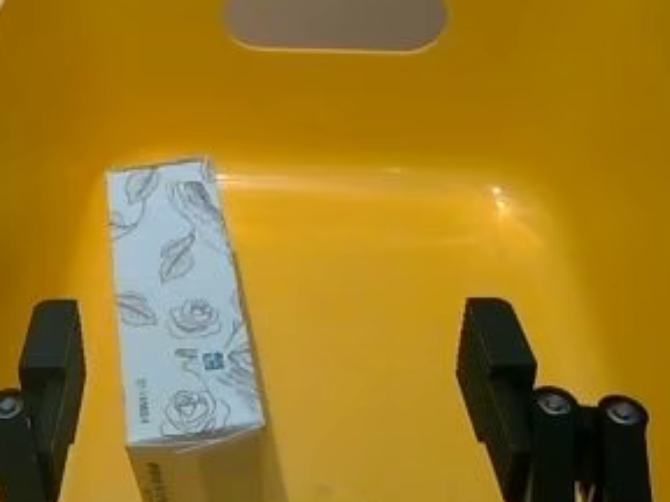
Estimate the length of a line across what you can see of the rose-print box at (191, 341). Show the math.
Physical size ≈ 3.4 cm
Opposite edges: (118, 348), (248, 337)
Apparent size = sqrt((248 - 118)^2 + (348 - 337)^2) = 130 px
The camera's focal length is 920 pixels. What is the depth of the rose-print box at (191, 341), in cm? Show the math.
Distance from the camera = focal length * physical size / apparent size = 920 * 3.4 / 130 = 24.1 cm
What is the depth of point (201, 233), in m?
0.268
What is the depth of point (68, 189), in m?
0.342
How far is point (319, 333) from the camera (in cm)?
32.4
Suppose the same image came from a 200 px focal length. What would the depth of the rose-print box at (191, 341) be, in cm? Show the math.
Distance from the camera = focal length * physical size / apparent size = 200 * 3.4 / 130 = 5.2 cm
